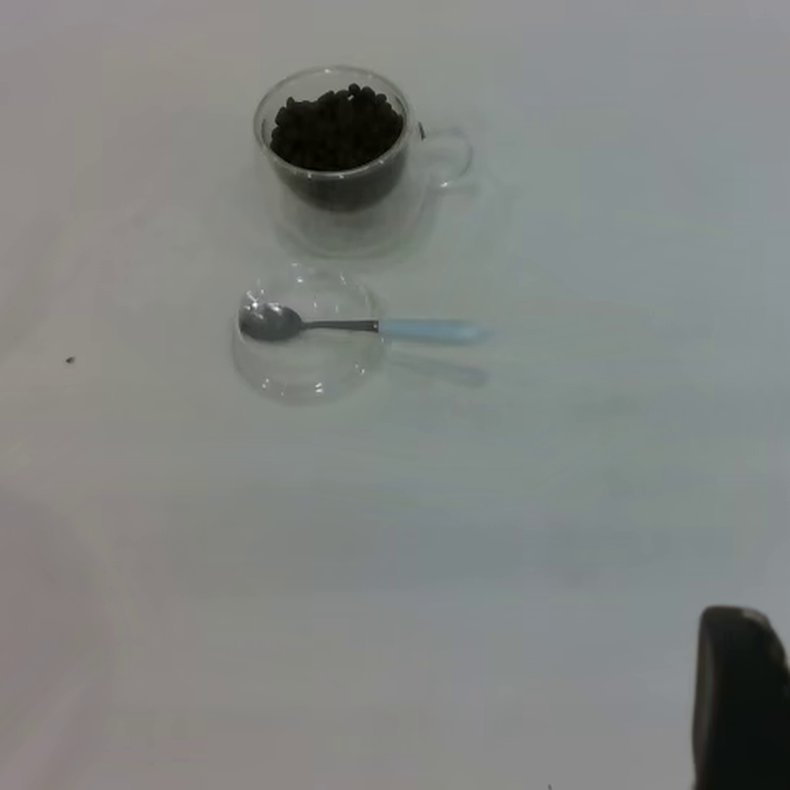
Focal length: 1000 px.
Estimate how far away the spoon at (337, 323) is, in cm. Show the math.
Actual span ≈ 13.5 cm
Endpoints: (239, 322), (479, 326)
Span in the image = √((479 - 239)² + (326 - 322)²) = 240 px
Distance = focal length × actual span / span in the image = 1000 × 13.5 / 240 = 56.2 cm
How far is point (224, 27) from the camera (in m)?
0.71
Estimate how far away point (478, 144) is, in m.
0.65
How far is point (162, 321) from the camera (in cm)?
57.2
